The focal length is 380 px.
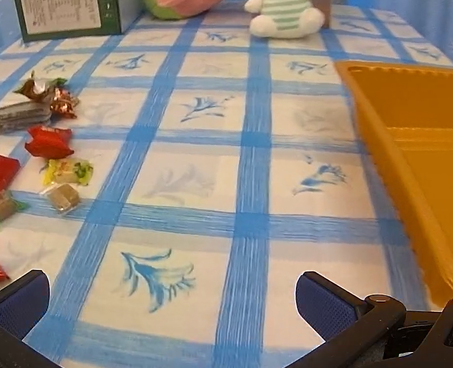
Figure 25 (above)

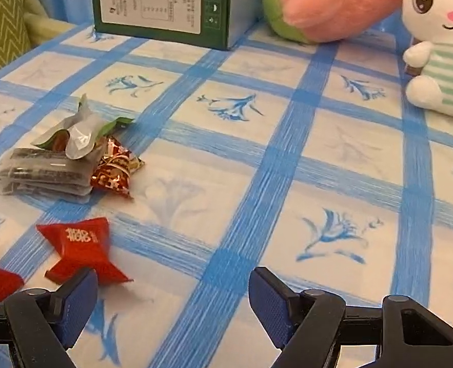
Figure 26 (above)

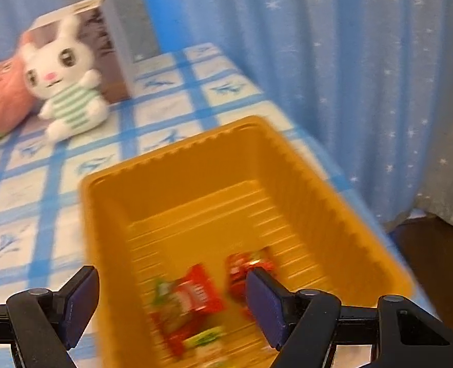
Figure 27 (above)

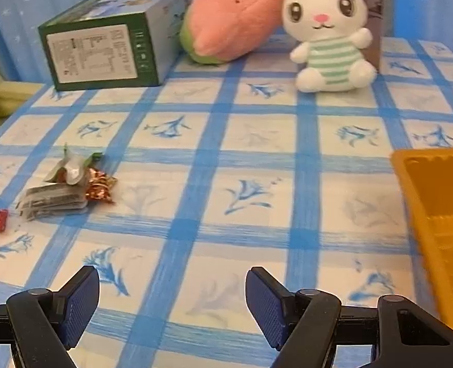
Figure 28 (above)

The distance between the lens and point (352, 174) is 0.404 metres.
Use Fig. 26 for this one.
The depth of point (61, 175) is 0.254 metres.
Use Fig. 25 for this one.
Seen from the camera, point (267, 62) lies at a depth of 0.498 metres.
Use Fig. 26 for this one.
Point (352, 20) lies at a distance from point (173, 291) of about 0.403 metres.
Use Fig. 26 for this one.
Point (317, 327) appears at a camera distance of 0.079 metres.
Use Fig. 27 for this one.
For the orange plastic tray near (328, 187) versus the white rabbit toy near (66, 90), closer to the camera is the orange plastic tray.
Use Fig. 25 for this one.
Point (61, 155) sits 0.336 metres from the camera.
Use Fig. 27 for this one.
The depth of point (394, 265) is 0.248 metres.
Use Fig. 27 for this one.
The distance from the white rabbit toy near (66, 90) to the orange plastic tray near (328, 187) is 0.427 metres.
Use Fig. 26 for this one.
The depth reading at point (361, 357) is 0.174 metres.
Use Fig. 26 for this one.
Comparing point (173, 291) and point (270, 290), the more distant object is point (173, 291).
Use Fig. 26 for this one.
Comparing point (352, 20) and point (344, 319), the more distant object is point (352, 20).
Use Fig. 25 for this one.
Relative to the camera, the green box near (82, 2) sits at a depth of 0.562 metres.
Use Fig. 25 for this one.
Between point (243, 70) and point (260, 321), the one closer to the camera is point (260, 321).
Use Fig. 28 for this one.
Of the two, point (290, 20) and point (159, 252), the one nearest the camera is point (159, 252).
